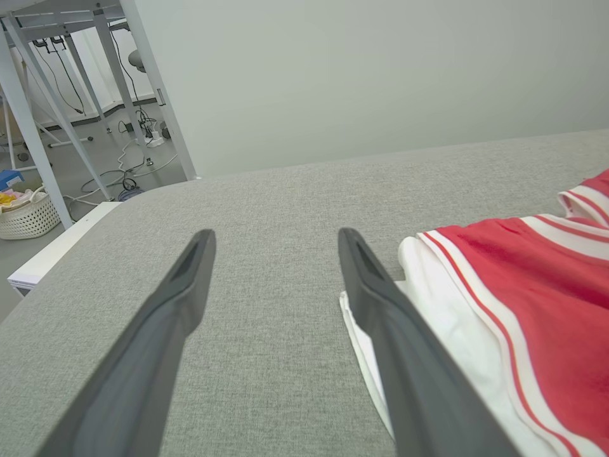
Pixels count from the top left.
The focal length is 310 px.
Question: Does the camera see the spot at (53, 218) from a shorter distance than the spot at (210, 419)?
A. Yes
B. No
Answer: B

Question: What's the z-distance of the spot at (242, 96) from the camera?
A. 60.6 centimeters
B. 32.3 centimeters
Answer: A

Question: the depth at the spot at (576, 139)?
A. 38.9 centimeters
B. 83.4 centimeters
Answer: A

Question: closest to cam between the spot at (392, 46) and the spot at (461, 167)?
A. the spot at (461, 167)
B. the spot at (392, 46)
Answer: A

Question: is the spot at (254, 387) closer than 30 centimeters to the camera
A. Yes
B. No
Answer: A

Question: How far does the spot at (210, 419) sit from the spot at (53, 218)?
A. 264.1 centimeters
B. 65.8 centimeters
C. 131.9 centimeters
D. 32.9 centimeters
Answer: C

